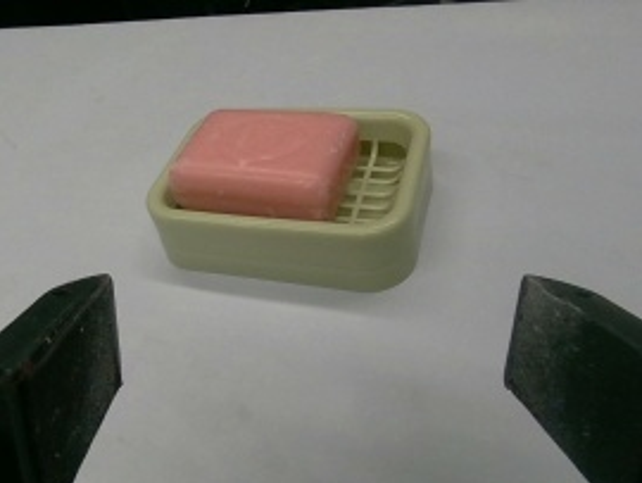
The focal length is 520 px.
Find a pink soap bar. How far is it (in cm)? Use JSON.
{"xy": [265, 160], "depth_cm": 21.9}
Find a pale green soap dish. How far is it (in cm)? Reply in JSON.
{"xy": [353, 253], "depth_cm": 20.5}
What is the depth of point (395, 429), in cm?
18.0
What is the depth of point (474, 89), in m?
0.29
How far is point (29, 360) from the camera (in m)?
0.07
